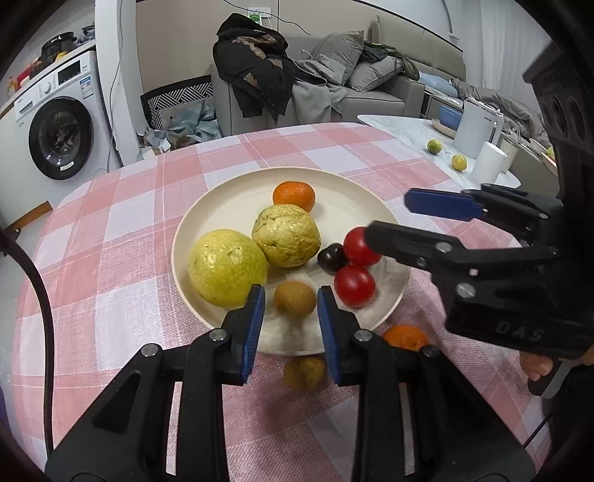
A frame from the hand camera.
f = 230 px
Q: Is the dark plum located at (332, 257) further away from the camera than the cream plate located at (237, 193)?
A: No.
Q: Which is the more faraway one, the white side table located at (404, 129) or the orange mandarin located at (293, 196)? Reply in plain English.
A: In this photo, of the white side table located at (404, 129) and the orange mandarin located at (293, 196), the more distant one is the white side table.
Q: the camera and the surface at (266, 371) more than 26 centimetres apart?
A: No.
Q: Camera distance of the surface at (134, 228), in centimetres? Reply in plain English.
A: The distance between the lens and the surface at (134, 228) is 21.4 centimetres.
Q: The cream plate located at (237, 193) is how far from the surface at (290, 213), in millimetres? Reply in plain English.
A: The cream plate located at (237, 193) lies at a distance from the surface at (290, 213) of about 96 millimetres.
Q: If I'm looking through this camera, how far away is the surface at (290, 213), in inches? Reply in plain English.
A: The surface at (290, 213) appears at a camera distance of 6.3 inches.
